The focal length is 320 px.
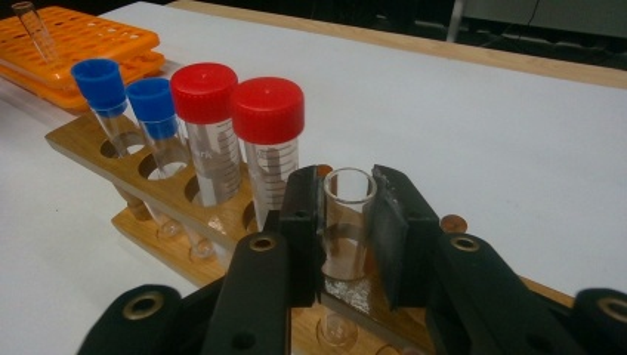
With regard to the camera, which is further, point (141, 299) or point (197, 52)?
point (197, 52)

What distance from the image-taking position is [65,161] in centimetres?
28.2

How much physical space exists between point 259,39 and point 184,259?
0.364 m

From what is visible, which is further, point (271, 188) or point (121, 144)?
point (121, 144)

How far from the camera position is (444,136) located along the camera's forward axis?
0.279m

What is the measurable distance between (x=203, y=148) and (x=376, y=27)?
2238mm

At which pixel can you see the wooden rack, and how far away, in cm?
(158, 195), 12.6 cm

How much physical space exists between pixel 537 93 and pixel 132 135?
35.9 centimetres

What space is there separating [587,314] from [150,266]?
213 mm

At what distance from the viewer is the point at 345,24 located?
1811 millimetres

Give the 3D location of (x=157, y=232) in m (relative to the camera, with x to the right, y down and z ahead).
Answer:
(-0.097, 0.035, 0.200)

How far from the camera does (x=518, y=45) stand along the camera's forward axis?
1.760m

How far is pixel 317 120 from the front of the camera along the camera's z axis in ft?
1.008

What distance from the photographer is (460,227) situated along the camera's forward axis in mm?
99

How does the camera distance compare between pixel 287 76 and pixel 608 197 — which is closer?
pixel 608 197

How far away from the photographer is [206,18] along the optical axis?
1.752 ft

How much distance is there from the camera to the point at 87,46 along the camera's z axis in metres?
0.353

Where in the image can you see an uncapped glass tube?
(348, 222)

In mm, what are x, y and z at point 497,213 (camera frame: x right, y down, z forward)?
(126, 25, 218)
